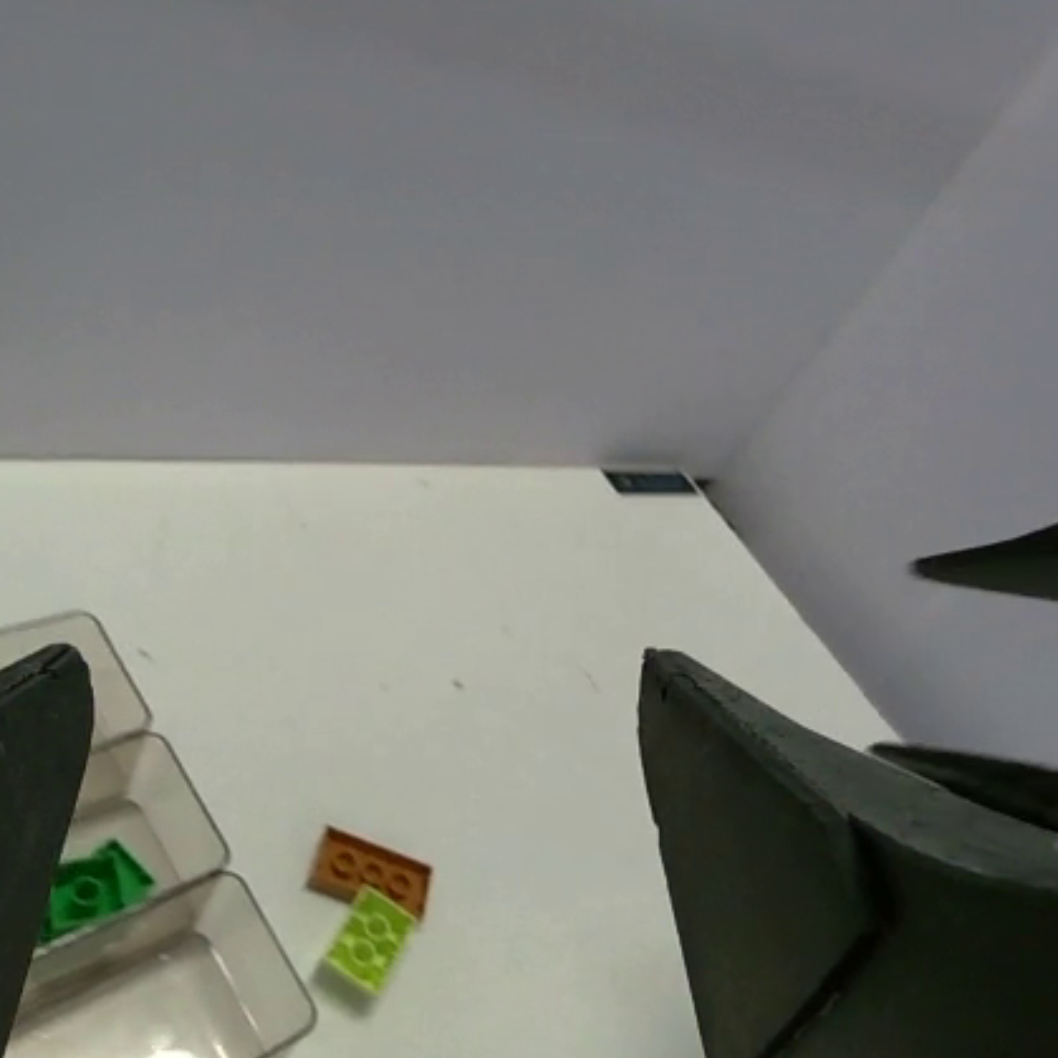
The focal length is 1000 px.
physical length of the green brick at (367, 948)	45 millimetres
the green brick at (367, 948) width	30 millimetres
